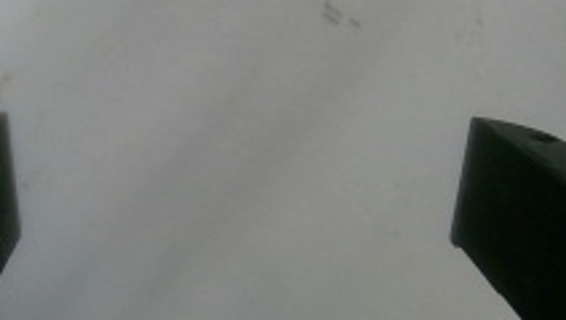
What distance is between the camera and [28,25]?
0.738 feet

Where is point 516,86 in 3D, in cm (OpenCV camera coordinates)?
(8.6, -2.8, 23.5)

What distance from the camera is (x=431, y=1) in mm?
229

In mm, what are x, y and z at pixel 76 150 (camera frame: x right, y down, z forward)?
(-86, -4, 232)

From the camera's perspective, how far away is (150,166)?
0.769ft

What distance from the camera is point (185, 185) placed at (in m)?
0.236

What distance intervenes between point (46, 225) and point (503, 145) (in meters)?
0.195

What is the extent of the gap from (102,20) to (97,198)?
0.244 feet

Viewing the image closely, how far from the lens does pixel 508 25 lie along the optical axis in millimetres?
232

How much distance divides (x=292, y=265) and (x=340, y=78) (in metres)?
0.077

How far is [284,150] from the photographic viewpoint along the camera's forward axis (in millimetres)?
235

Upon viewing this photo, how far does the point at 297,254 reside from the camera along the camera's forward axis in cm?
24.1

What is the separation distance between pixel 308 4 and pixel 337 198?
77 millimetres

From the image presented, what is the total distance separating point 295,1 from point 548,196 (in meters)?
0.157

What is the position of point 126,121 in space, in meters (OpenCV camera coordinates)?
(-0.064, -0.016, 0.231)

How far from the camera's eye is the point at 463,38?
23.2 centimetres

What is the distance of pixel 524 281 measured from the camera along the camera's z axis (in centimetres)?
9.5

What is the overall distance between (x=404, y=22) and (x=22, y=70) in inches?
6.09
